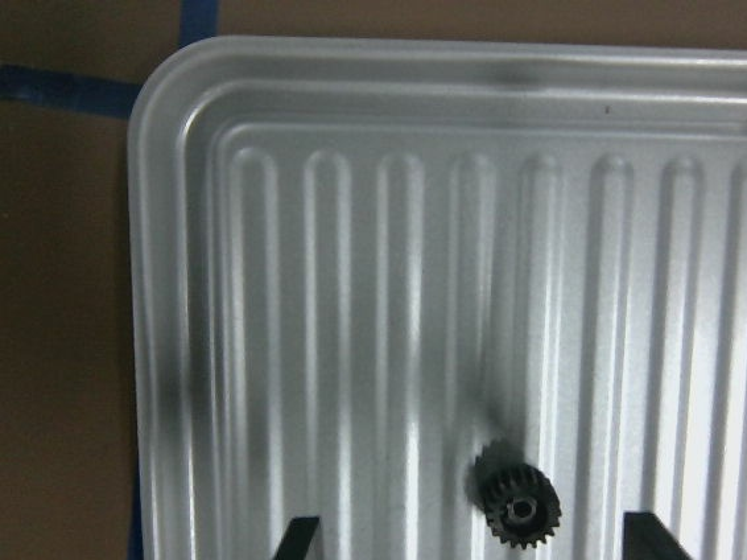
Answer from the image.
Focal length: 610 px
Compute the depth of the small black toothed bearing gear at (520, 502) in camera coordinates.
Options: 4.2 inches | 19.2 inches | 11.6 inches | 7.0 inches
7.0 inches

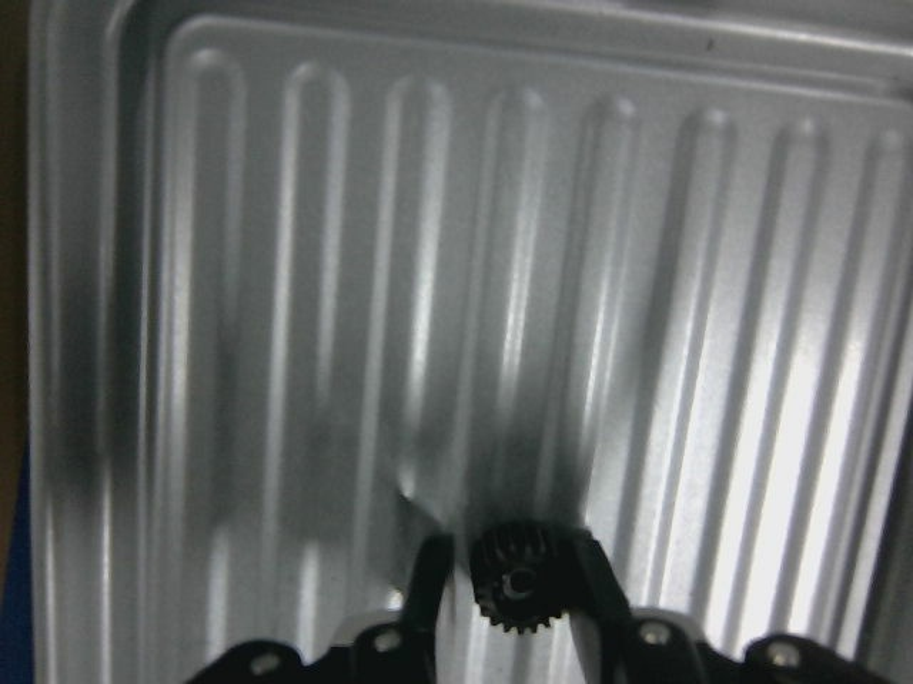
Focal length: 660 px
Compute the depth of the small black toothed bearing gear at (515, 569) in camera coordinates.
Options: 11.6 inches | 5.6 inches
5.6 inches

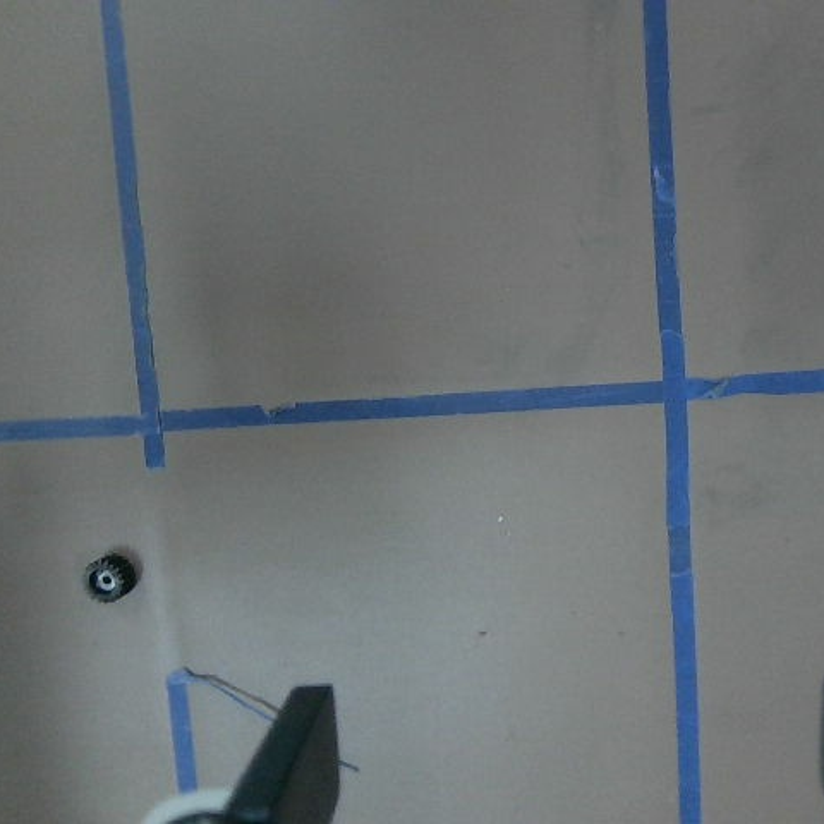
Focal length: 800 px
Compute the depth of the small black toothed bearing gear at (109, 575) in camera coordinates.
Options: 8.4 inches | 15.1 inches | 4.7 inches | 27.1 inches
15.1 inches

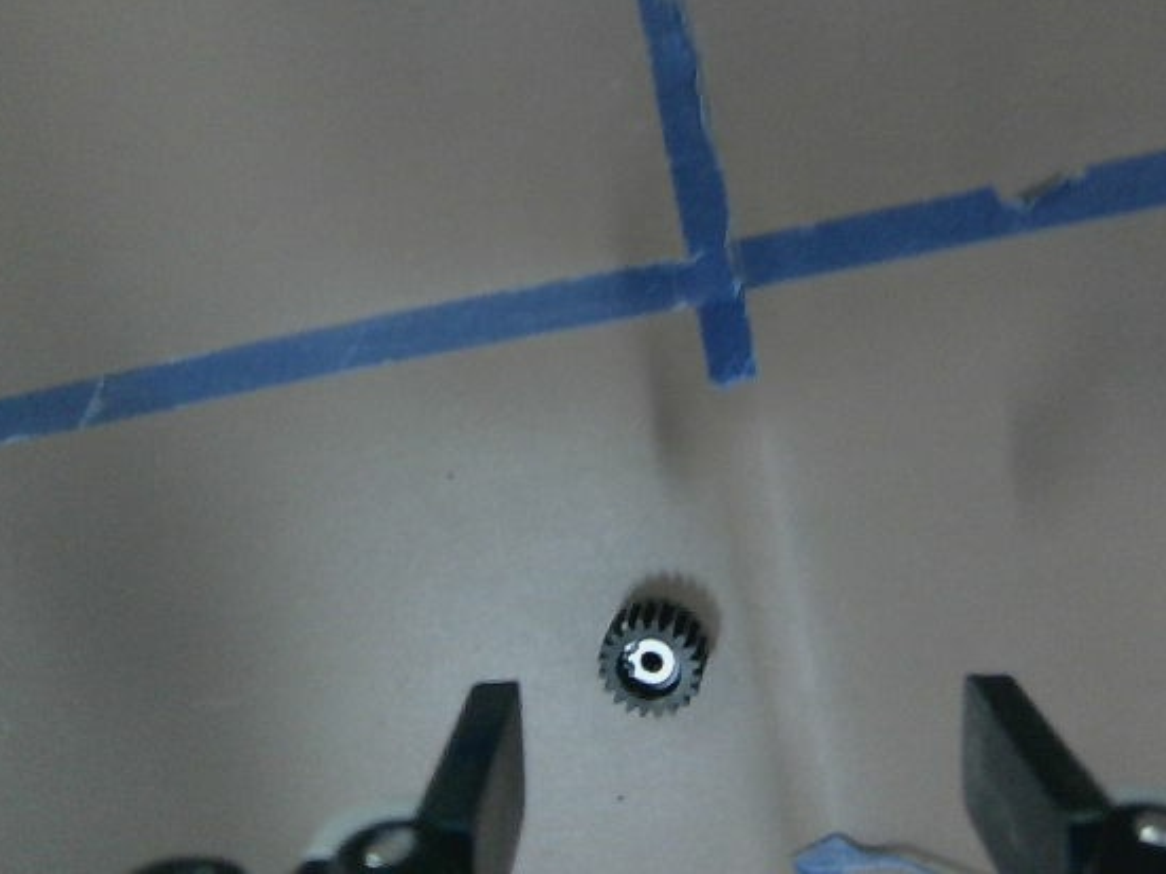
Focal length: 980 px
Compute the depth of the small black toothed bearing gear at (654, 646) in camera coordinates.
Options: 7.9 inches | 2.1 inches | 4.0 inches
7.9 inches

